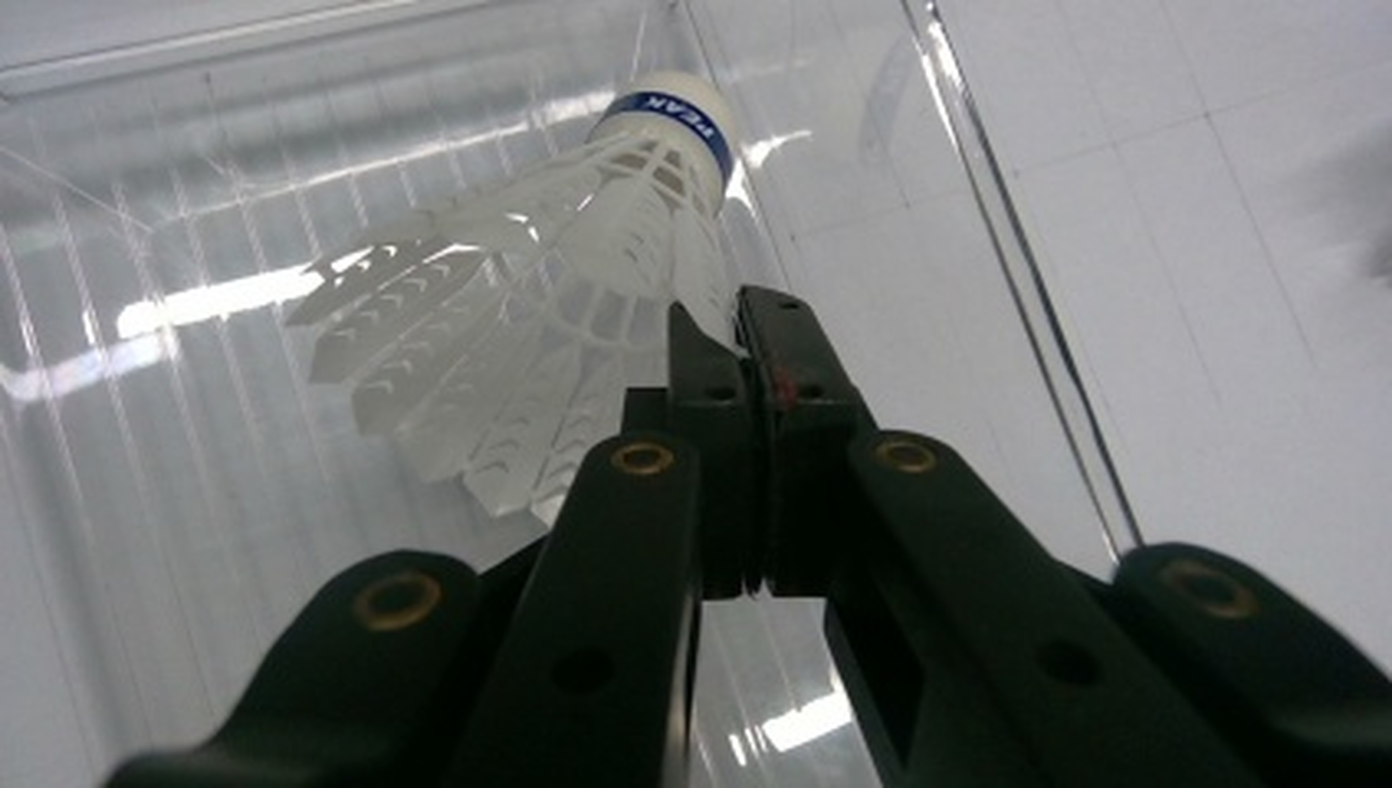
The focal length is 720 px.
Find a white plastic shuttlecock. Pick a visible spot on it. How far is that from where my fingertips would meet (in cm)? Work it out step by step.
Where the fingertips would meet: at (728, 363), depth ≈ 10.8 cm
White plastic shuttlecock: at (490, 306), depth ≈ 12.7 cm
Forward = object depth - fingertip depth = 12.7 - 10.8 = 1.9 cm
Right of the fingertips ≈ -4.2 cm
Down from the fingertips ≈ -1.1 cm
Distance = √(forward² + right² + down²) = √(1.9² + (-4.2)² + (-1.1)²) = 4.7 cm
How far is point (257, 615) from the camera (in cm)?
13.5
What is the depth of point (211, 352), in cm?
13.9
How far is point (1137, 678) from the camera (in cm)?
5.1
